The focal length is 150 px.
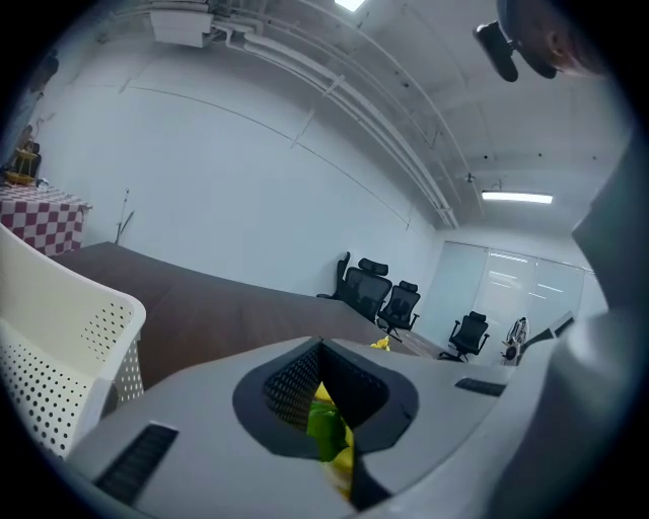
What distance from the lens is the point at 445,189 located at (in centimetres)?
269.1

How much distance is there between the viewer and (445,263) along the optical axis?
2832 mm

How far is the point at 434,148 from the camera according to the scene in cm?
177.1

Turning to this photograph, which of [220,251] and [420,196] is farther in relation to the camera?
[420,196]

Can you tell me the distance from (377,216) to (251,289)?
2.116 metres

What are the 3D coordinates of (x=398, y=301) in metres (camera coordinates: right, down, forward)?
(1.217, 0.707, 2.314)

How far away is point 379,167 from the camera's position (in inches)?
81.45

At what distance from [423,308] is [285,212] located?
11.062 feet

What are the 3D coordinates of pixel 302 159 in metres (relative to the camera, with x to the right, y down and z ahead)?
(-0.238, -1.128, 1.554)

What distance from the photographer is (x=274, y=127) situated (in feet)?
4.361

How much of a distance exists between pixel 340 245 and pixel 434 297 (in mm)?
2547

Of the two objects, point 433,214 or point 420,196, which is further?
point 433,214

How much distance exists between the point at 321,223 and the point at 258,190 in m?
0.813

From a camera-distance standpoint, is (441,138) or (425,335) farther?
(425,335)

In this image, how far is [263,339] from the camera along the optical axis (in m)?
0.320

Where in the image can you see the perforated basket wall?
(61, 346)

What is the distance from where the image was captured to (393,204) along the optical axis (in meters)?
2.331

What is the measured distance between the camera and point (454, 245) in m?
2.743
